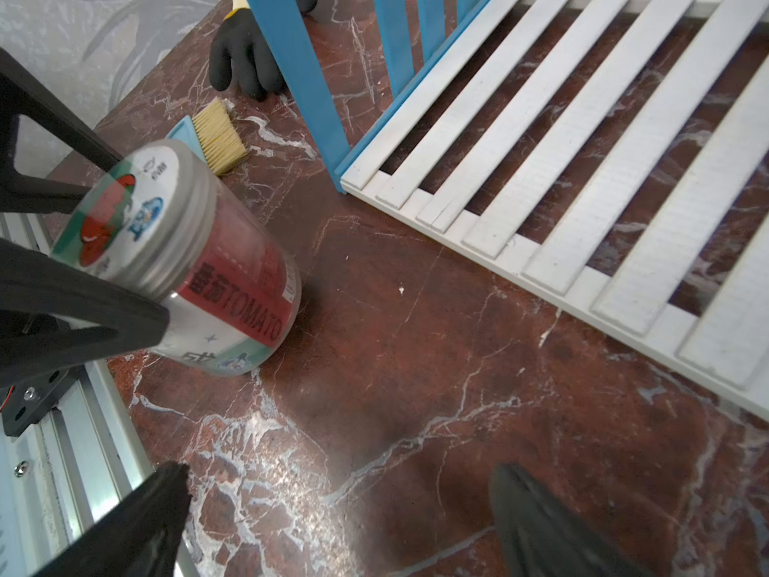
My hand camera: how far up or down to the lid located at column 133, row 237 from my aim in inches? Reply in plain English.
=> In the wrist camera image, the vertical offset of the lid located at column 133, row 237 from the gripper's pointing line is 2.0 inches up.
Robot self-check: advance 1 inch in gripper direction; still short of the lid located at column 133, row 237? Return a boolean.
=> true
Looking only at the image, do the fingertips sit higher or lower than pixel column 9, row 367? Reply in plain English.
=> The fingertips are lower in the image.
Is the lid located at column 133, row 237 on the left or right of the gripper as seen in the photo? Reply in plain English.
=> In this image, the lid located at column 133, row 237 sits on the gripper's left.
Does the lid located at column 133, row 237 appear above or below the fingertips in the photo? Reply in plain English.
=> The lid located at column 133, row 237 appears above the fingertips in the photo.
